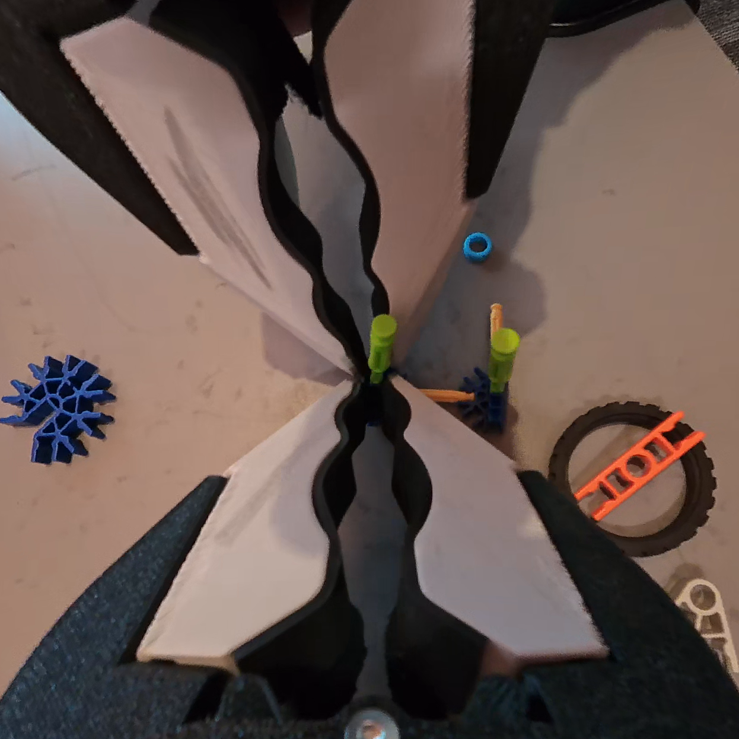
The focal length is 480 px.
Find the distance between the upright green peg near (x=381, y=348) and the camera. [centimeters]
12.6cm
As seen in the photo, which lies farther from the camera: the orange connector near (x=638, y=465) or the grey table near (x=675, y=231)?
The grey table
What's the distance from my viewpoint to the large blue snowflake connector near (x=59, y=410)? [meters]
0.163m
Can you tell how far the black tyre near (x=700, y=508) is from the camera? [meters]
0.126m
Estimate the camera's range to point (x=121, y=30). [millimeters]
80mm
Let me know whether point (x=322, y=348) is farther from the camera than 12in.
No
